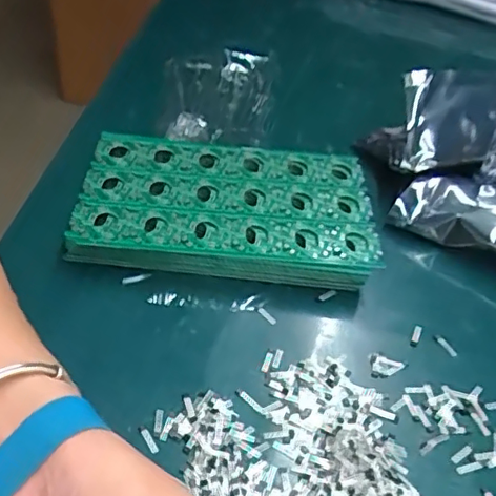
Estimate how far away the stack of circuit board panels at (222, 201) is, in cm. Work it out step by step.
Edge pixels: (70, 215), (382, 249)
Real size ≈ 23.2 cm
Apparent size = √((382 - 70)² + (249 - 215)²) = 314 px
Focal length ≈ 590 px
Depth = focal length · real size / apparent size = 590 · 23.2 / 314 = 43.6 cm
